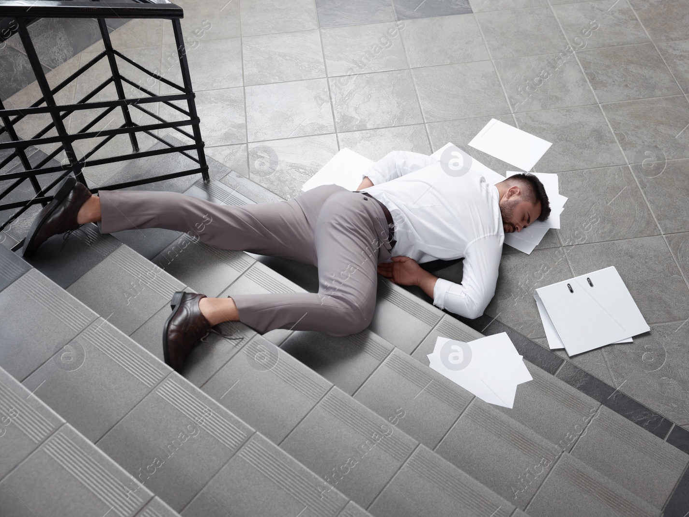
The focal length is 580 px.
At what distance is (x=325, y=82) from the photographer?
11.3 ft

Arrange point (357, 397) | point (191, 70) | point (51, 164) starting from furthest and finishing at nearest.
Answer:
point (191, 70), point (51, 164), point (357, 397)

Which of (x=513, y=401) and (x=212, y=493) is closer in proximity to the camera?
(x=212, y=493)

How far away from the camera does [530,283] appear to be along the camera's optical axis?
269 cm

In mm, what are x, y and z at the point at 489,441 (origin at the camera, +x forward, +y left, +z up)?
(1990, -499, -628)

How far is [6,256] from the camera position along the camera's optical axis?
6.79 ft

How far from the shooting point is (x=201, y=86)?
3402 millimetres

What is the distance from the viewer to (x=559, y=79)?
11.4ft

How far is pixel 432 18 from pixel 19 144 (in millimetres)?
2664

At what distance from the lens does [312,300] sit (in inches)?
83.1

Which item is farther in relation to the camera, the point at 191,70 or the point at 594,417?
the point at 191,70

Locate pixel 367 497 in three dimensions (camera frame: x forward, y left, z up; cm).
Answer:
(173, -7, -71)

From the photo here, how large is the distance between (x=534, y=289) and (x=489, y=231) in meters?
0.44

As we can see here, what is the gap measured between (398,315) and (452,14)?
2.35m

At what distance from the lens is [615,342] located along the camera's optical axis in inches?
98.8

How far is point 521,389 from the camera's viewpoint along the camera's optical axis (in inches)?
90.4

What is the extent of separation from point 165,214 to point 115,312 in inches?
16.4

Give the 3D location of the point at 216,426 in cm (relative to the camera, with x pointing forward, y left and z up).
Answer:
(168, 37, -48)

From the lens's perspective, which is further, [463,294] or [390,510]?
[463,294]

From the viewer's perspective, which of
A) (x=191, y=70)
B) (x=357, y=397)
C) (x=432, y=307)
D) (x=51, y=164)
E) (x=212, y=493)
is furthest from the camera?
(x=191, y=70)

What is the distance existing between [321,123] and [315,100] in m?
0.19

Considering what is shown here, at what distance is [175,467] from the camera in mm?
1625

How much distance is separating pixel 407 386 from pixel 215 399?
68 centimetres
